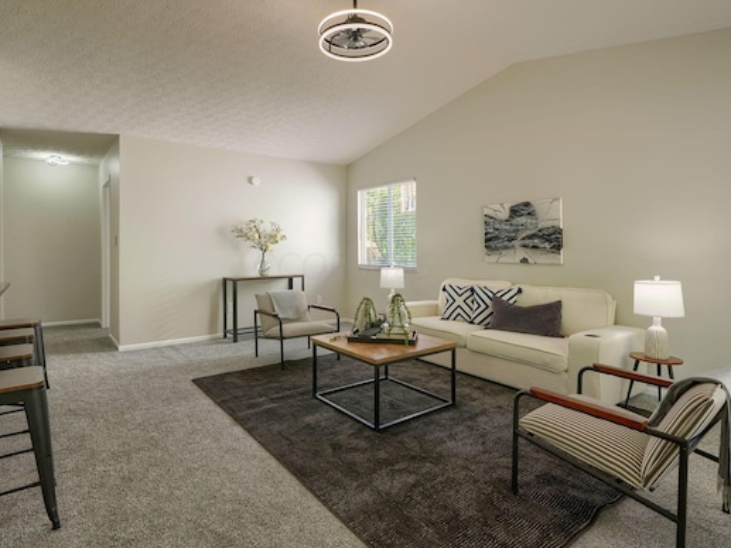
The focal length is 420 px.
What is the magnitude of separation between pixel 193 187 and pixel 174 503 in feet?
13.7

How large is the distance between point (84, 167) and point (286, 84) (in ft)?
14.2

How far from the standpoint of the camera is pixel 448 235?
526 cm

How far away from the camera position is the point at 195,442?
2.65 metres

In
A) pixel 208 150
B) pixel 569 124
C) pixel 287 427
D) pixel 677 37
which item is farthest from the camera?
pixel 208 150

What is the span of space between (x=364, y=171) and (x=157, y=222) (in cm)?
306

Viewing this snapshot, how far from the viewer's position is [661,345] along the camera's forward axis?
3.08 m

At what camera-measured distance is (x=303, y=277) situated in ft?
20.5

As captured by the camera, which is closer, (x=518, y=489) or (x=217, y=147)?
(x=518, y=489)

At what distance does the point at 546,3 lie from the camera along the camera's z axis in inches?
122

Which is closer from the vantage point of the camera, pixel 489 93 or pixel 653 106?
pixel 653 106

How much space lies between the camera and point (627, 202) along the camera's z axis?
376cm

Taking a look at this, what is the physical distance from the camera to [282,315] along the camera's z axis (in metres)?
4.78

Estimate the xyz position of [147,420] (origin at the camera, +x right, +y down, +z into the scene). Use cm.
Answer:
(-156, 105, 297)

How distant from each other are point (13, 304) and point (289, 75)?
5358mm

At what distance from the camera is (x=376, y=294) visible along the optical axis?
637cm

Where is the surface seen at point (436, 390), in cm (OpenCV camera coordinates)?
(59, 99, 366)

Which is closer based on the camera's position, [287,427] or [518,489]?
[518,489]

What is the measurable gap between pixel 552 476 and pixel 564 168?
9.53ft

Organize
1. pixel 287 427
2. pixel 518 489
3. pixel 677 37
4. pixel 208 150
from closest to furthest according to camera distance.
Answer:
pixel 518 489, pixel 287 427, pixel 677 37, pixel 208 150

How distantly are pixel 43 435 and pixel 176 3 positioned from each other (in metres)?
2.81

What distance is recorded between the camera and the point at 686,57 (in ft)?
11.1

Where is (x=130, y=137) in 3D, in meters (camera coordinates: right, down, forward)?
(-2.78, -1.61, 4.81)
